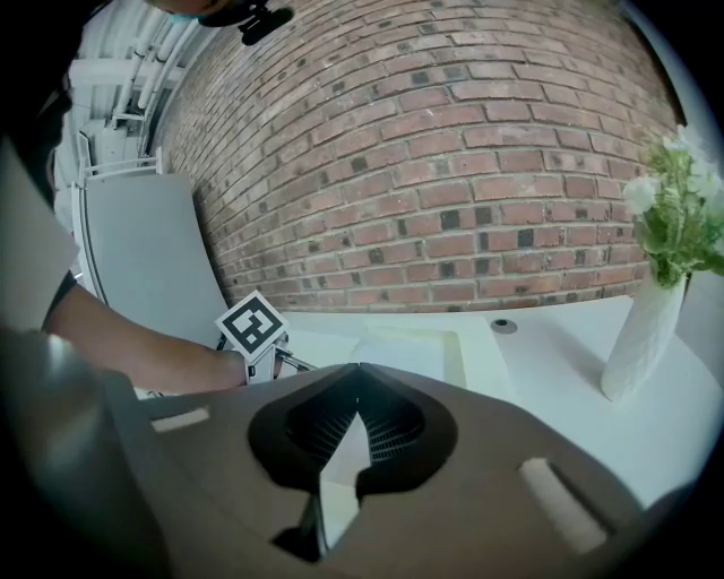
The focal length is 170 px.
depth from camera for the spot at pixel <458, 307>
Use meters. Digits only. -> 0.413
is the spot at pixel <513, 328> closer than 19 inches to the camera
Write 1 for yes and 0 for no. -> 1
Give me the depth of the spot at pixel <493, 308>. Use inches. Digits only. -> 14.9
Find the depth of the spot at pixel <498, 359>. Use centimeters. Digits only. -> 18.8
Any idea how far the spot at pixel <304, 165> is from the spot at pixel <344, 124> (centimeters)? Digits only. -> 15.1
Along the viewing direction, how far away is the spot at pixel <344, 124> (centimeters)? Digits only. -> 33.0
